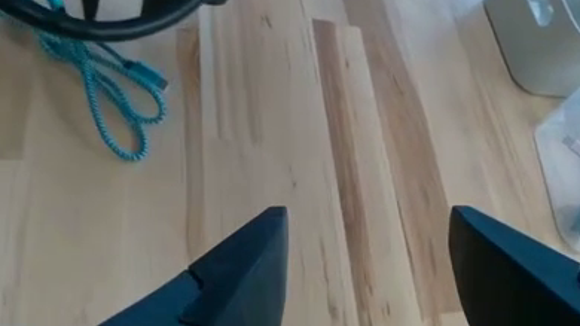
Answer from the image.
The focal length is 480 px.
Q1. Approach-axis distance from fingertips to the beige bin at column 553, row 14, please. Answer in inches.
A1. Around 12.8 inches

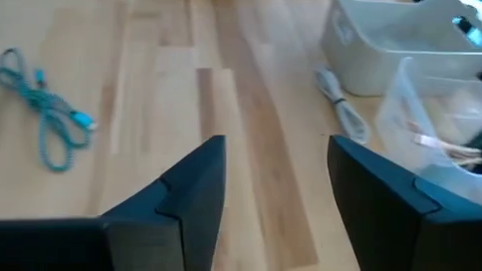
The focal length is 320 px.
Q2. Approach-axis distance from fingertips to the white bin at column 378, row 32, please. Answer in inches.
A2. Around 15.6 inches

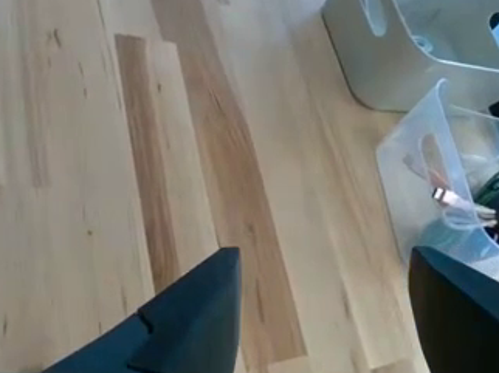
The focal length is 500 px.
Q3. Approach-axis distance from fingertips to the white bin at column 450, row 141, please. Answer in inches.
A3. Around 9.4 inches

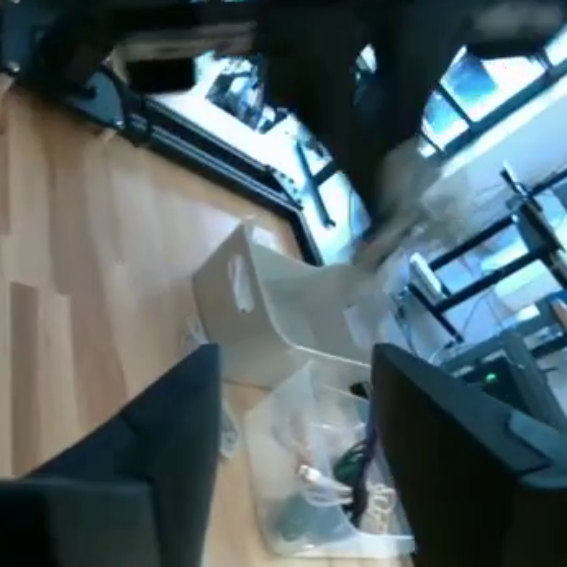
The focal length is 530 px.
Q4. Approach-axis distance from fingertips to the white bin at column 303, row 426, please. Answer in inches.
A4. Around 9.6 inches

